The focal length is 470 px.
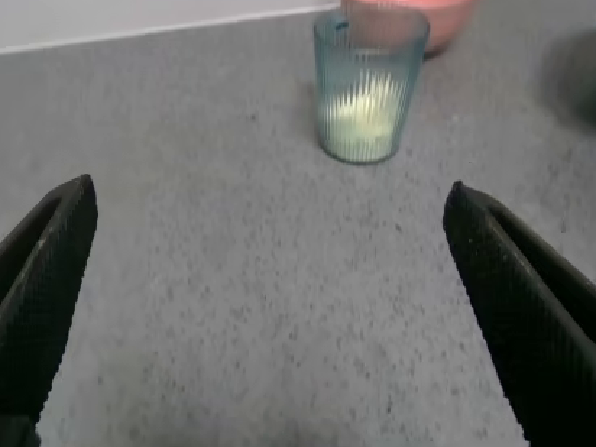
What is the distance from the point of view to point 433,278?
330 mm

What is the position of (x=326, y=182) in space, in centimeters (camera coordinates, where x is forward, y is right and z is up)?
(39.7, 2.2, 3.4)

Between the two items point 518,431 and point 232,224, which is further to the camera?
point 232,224

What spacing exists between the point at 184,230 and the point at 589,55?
0.456 metres

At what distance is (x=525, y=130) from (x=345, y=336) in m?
0.267

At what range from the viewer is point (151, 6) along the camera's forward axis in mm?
591

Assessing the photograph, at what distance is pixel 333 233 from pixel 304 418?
0.460ft

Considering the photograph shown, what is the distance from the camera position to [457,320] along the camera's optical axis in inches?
12.15

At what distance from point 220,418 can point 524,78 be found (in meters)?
0.437

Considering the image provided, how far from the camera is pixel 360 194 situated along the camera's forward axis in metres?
0.387

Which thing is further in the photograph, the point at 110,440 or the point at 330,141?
the point at 330,141

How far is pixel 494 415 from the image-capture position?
26.9cm

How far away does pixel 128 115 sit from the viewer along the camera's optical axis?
47.6 cm

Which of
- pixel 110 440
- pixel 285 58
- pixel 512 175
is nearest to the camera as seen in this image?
pixel 110 440

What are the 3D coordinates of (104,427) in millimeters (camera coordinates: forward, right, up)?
(256, -111, -117)

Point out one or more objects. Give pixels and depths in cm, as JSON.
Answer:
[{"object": "cup", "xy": [368, 86], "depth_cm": 35.0}]

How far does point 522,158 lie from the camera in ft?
1.357

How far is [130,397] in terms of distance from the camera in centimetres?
26.8
